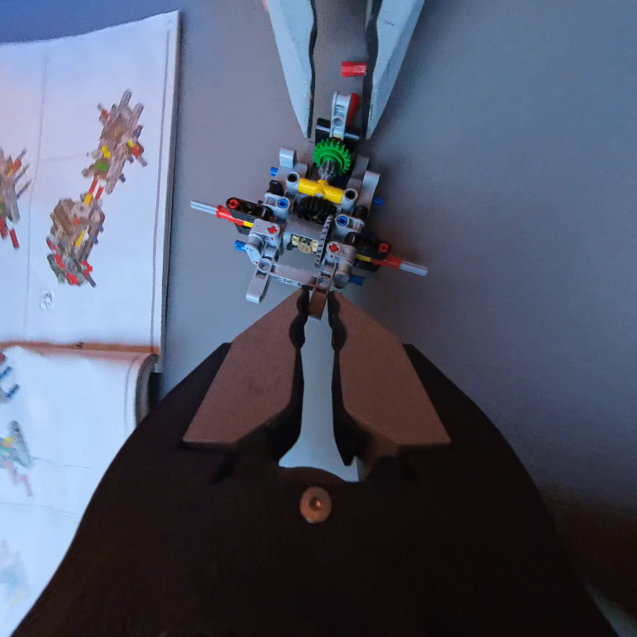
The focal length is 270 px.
### Which one is less deep in the scene, point (59, 60) or point (298, 509)?
Point (298, 509)

### Which one is less deep in the scene, point (631, 500) or point (253, 46)?
Point (631, 500)

### Which one is less deep in the scene, point (6, 172) or point (494, 602)?
Point (494, 602)

### Point (6, 172) to point (494, 602), how far? In cm, please.
38 cm

### How much is the distance from point (631, 500) to point (298, 509)? In cm, please.
19 cm

### Along the viewing direction, how far away is point (161, 43)? In cm, please.
20 cm

